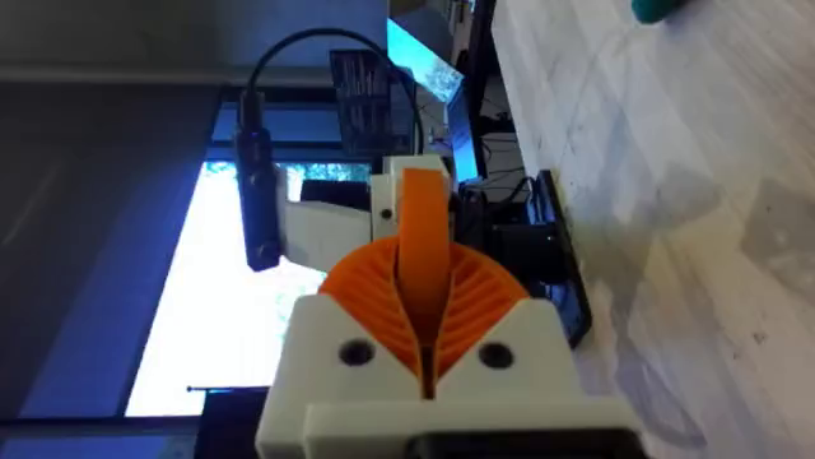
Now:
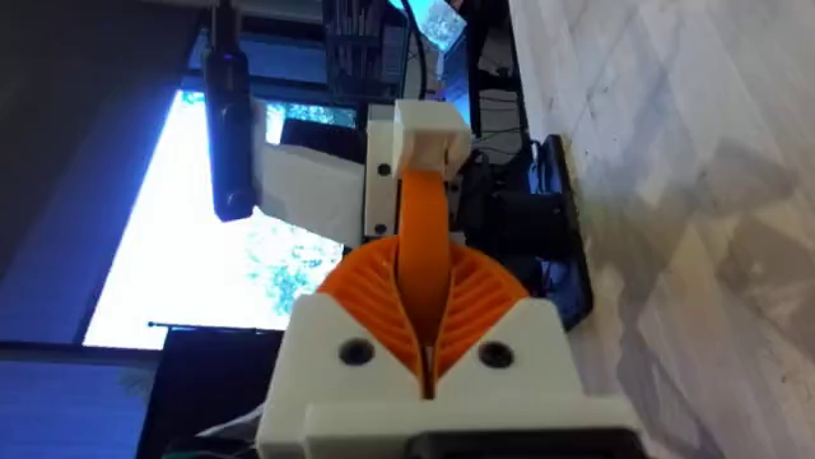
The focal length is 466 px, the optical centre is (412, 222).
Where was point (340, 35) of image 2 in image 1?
[350, 96]
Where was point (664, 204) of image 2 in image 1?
[634, 220]
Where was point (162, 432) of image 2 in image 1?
out of view
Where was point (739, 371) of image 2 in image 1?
[705, 358]
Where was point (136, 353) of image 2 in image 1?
[177, 421]
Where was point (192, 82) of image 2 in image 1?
[217, 153]
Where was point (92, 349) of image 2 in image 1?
[134, 420]
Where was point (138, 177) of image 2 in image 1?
[170, 247]
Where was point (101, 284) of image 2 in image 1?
[140, 353]
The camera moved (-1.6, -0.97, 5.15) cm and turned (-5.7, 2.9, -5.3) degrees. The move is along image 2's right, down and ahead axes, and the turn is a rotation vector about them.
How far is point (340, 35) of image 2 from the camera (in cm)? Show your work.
Same point in image 1: (350, 96)
Lens distortion: small
Corrected for the turn = (350, 96) rotated by (5.7, -2.9, 5.3) degrees = (338, 37)
Parallax in x = 338 − 340 = -2 px, too small to triangulate
Depth by eye ≈ 198.4 cm
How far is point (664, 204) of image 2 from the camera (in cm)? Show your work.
Same point in image 1: (634, 220)
Lens distortion: small
Corrected for the turn = (634, 220) rotated by (5.7, -2.9, 5.3) degrees = (608, 193)
Parallax in x = 608 − 664 = -56 px
Pixels from centre = 608 − 412 = 196 px
Depth = (focal length × move right − pixels from centre × move ahead) / parallax = (466 × (-1.6) − 196 × 5.15) / (-56) = (-745.6 − 1009.4) / (-56) = -1755 / (-56) = 31.3 cm
